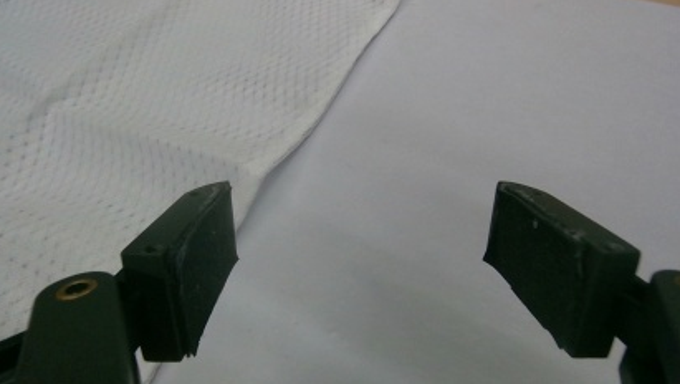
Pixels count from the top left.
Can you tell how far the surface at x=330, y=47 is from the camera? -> 22.3 cm.
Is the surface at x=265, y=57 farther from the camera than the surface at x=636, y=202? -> Yes.
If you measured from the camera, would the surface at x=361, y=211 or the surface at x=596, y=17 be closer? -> The surface at x=361, y=211.
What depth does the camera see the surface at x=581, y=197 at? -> 16.1 cm.
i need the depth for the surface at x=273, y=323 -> 14.0 cm.
